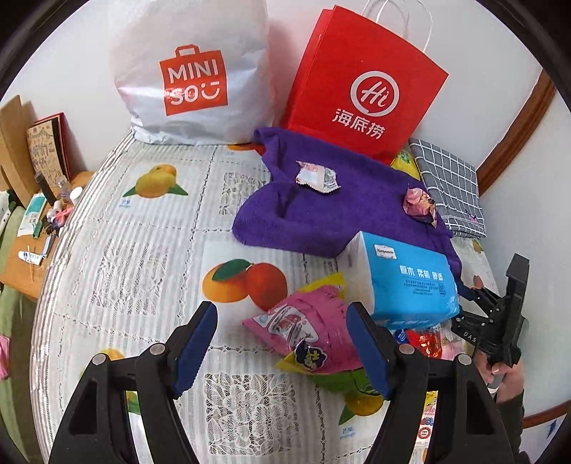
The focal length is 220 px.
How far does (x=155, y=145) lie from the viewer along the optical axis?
0.277 metres

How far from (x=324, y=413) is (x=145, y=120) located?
0.417m

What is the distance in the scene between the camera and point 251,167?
29.8 cm

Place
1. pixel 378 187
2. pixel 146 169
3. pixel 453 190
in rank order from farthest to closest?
pixel 453 190, pixel 378 187, pixel 146 169

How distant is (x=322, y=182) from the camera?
29.3 cm

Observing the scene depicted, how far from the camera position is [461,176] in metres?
0.445

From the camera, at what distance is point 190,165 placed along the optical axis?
0.270m

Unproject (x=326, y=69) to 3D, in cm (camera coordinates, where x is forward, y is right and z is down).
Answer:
(23.3, 6.4, -25.6)

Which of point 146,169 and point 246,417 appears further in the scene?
point 146,169

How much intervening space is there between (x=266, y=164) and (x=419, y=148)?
389 millimetres

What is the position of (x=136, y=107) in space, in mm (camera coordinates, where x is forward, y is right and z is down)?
(215, -208, -201)

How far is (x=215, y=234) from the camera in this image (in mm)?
223

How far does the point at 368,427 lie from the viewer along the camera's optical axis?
0.150 m

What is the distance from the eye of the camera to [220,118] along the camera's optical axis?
0.259 meters

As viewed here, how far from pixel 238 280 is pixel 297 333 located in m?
0.084

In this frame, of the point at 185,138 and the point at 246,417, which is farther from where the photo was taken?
the point at 185,138

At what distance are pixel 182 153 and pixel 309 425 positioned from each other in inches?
14.39

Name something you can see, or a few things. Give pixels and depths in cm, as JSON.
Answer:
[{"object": "blue tissue pack", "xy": [407, 282], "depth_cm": 18.6}, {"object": "pink snack bag", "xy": [314, 332], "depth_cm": 14.0}]
